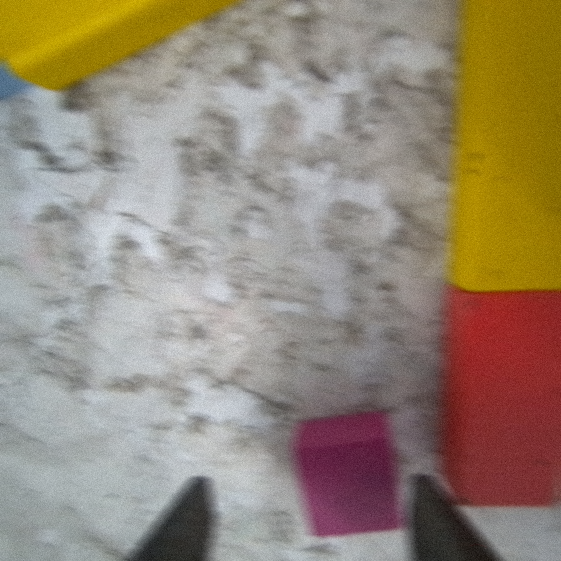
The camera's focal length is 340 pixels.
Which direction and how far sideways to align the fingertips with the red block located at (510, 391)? Right 5.6 centimeters.
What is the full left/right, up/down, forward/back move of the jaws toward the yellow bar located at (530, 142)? Right 5.2 centimeters, up 8.4 centimeters, forward 2.4 centimeters.
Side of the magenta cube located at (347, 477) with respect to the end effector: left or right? Right.
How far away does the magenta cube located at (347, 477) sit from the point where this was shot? 10.4 centimeters.
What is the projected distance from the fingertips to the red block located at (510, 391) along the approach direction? 1.1 centimeters.
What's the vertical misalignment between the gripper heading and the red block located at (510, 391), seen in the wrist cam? Up 2.6 centimeters.
